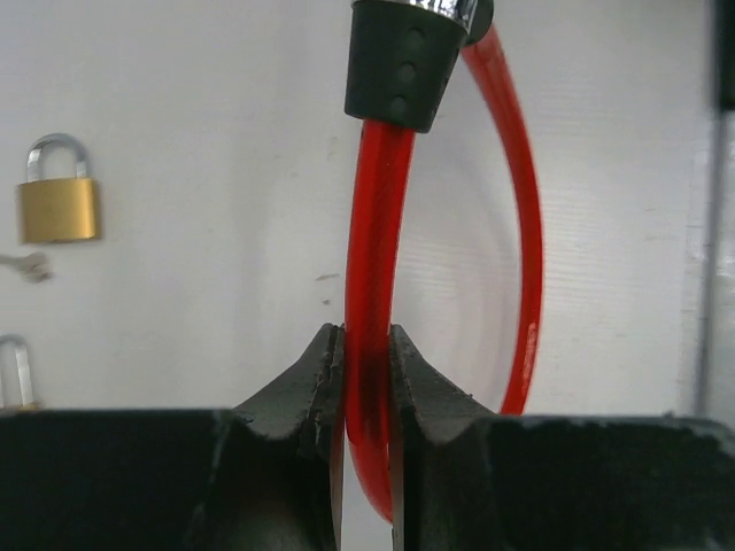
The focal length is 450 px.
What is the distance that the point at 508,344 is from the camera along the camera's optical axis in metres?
0.29

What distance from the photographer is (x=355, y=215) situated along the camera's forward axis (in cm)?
11.1

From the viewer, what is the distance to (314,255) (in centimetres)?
29.4

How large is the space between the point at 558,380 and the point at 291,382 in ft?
0.80

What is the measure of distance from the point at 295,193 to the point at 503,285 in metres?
0.15

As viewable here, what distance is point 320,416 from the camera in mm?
76

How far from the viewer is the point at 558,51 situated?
0.29 meters

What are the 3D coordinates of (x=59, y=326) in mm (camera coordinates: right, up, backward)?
(-207, -31, -298)

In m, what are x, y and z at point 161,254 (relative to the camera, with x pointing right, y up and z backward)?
(-0.137, 0.017, -0.297)

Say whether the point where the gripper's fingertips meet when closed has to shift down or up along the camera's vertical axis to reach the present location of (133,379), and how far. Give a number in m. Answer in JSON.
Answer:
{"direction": "down", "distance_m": 0.048}

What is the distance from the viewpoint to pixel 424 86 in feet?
0.31

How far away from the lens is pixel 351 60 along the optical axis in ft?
0.32

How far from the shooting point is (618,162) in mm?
291

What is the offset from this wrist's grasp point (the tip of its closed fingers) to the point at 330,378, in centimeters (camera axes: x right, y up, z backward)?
(-0.8, -0.3, 5.3)

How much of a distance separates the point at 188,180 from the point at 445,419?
10.80 inches

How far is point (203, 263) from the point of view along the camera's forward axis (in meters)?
0.30

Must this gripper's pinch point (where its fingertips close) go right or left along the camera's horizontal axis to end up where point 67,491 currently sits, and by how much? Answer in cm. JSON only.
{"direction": "left", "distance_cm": 2.1}

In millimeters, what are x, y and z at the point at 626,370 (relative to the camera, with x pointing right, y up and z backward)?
(167, -58, -289)

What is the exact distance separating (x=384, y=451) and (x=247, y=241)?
0.21 m

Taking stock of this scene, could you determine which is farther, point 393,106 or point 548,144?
point 548,144

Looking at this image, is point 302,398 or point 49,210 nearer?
point 302,398

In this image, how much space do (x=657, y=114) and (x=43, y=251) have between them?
1.366ft

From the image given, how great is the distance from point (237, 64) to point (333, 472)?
290mm

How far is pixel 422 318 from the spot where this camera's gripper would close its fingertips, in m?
0.15
